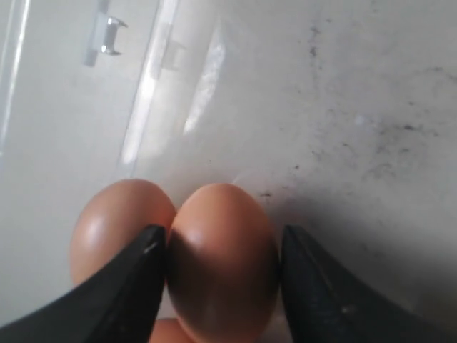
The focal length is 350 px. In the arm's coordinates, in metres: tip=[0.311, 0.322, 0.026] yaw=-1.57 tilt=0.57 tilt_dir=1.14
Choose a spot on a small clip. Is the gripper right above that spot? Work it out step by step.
Small clip: pixel (103, 36)
Spot straight below the gripper: (225, 249)
Error right in the image ≈ -0.093 m
Error up in the image ≈ 0.083 m
Image right, in the arm's axes = (cos(yaw), sin(yaw)) = (cos(-1.57), sin(-1.57)) = (0.001, -1.000)
Image up, in the arm's axes = (-sin(yaw), cos(yaw)) = (1.000, 0.001)
Move = error right * image right + error up * image up = -0.093 * (0.001, -1.000) + 0.083 * (1.000, 0.001) = (0.083, 0.093) m
Goal = tip + move = (0.311, 0.322) + (0.083, 0.093) = (0.394, 0.415) m
Length of the move = sqrt(0.083^2 + 0.093^2) = 0.125 m
Lined up (within 0.02 m)? 0.125 >= 0.02, so no
